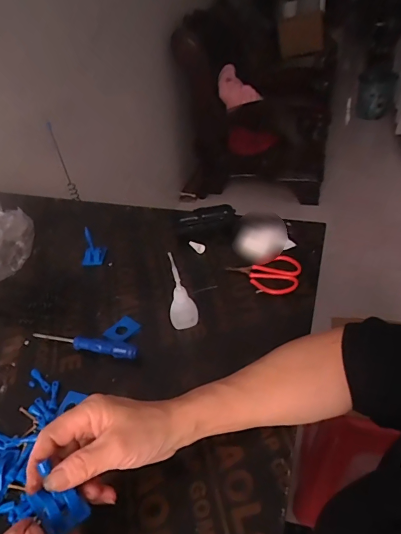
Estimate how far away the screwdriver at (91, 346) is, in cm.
49.6
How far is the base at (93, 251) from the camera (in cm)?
63.1
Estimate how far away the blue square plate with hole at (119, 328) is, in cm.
51.5
